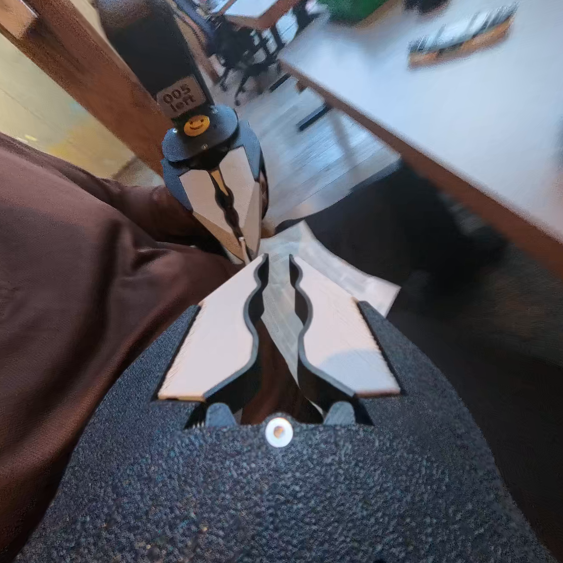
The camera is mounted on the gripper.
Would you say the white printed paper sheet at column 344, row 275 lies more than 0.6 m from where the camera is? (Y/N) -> N
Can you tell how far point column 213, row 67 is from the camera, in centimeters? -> 416.7 cm or so.
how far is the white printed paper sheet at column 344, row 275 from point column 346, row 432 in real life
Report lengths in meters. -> I'd say 0.286 m.
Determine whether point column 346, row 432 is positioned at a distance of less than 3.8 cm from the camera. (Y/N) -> N
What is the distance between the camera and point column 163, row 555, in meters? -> 0.037 m or so.
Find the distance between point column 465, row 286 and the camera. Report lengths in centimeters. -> I'd estimate 76.6 cm.
